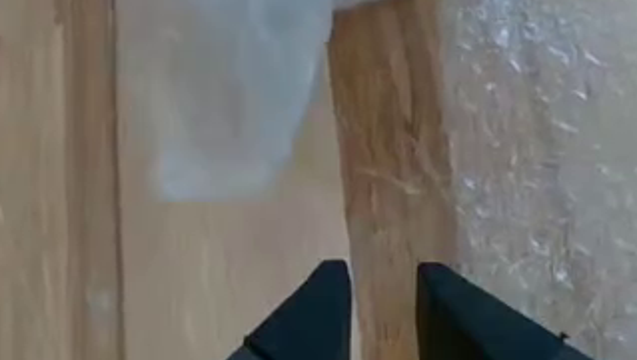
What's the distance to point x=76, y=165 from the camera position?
That's 21 cm.
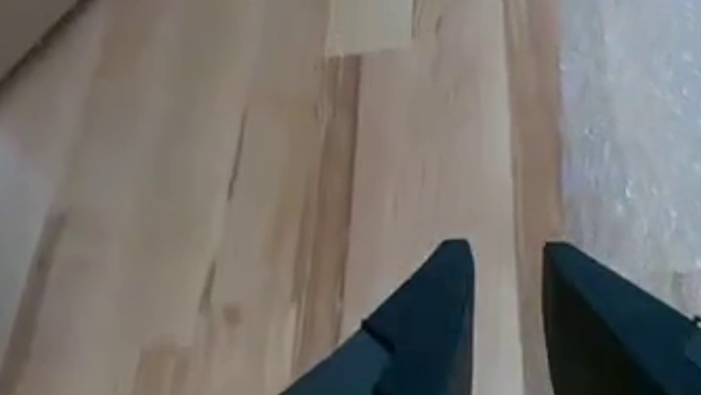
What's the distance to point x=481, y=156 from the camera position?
That's 28 cm.
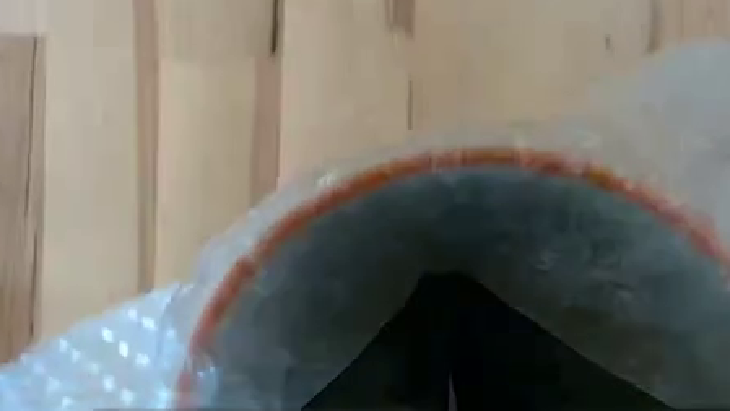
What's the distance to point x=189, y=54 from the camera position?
That's 18 cm.
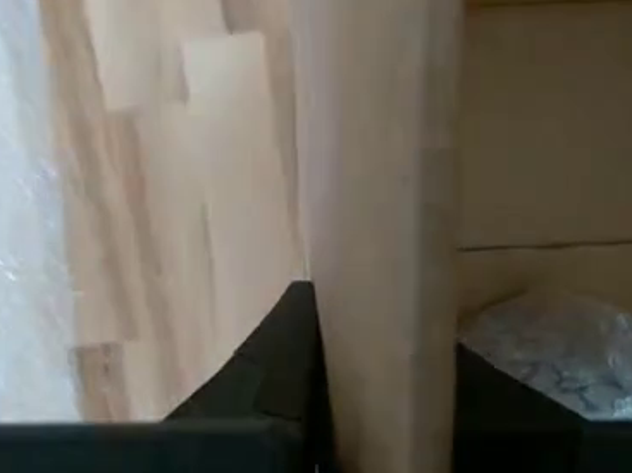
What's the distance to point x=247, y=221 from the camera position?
That's 29 cm.
